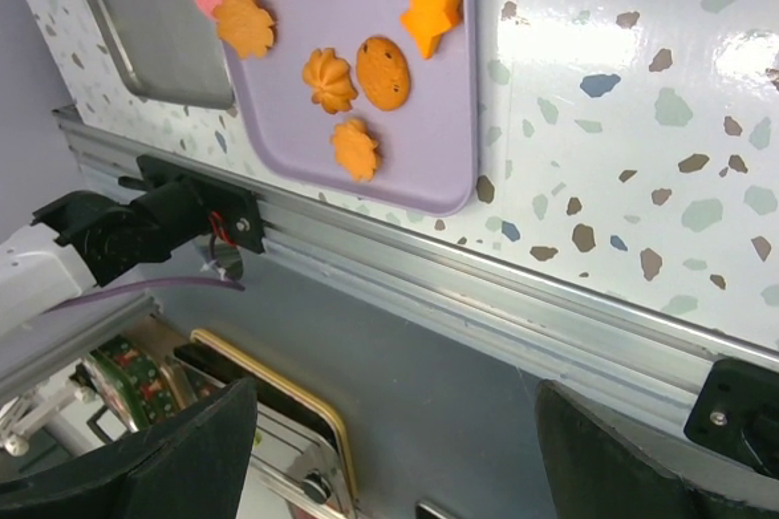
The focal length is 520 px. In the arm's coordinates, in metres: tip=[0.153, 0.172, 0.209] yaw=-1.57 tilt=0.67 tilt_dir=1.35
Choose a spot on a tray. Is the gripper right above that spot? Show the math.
Tray: at (429, 138)
Going straight down, the gripper lands at: (637, 151)
Gap right in the picture ≈ -0.127 m
Gap up in the picture ≈ -0.024 m (as if seen from straight overhead; perspective puts the point's pixel above the landing spot)
Picture right, in the arm's axes = (cos(yaw), sin(yaw)) = (cos(-1.57), sin(-1.57)) = (0.001, -1.000)
Picture up, in the arm's axes = (-sin(yaw), cos(yaw)) = (1.000, 0.001)
Move = gap right × picture right + gap up × picture up = -0.127 × (0.001, -1.000) + (-0.024) × (1.000, 0.001) = (-0.024, 0.127) m
Target = tip + move = (0.153, 0.172) + (-0.024, 0.127) = (0.129, 0.299) m
Length of the move = √((-0.024)² + 0.127²) = 0.129 m
Lined up (within 0.02 m)? 0.129 ≥ 0.02, so no
